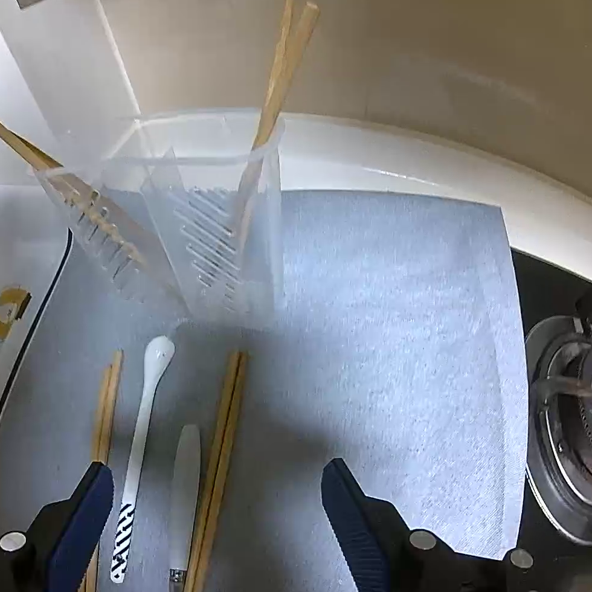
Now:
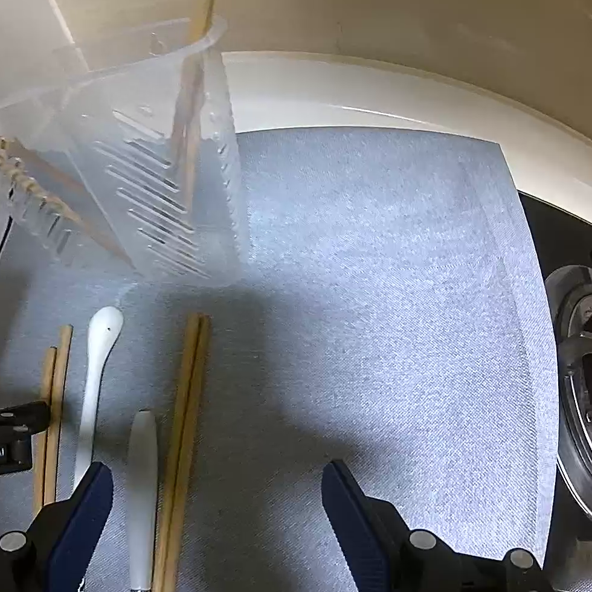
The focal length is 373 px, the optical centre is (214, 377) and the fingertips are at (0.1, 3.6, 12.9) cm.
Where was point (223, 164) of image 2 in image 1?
[269, 230]
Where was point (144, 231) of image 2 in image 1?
[202, 279]
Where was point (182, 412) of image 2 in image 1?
[222, 428]
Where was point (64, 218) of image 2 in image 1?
[133, 261]
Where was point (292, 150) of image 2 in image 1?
[321, 210]
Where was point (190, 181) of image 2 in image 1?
[243, 244]
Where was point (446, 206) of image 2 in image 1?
[446, 266]
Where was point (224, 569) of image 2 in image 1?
[249, 555]
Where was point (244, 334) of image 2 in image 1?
[274, 369]
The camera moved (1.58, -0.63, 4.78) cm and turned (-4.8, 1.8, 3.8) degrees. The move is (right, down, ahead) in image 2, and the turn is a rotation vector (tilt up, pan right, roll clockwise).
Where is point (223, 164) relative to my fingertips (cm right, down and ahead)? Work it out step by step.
Same point in image 1: (269, 230)
Lens distortion: too large to triangulate
Depth: about 13.8 cm
Right of the camera: about 0.4 cm
Down from the camera: about -9.0 cm
From the fingertips = (right, down, depth) - fingertips = (0.4, -9.0, 13.8) - (0.1, 3.6, 12.9) = (0.3, -12.6, 0.9) cm
Between the fingers? no
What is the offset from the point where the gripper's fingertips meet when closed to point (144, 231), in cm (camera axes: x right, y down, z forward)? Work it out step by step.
Same point in image 1: (202, 279)
Lens distortion: too large to triangulate
Depth: about 18.1 cm
Right of the camera: about -3.6 cm
Down from the camera: about -7.6 cm
From the fingertips = (right, down, depth) - fingertips = (-3.6, -7.6, 18.1) - (0.1, 3.6, 12.9) = (-3.7, -11.2, 5.2) cm
Between the fingers? no
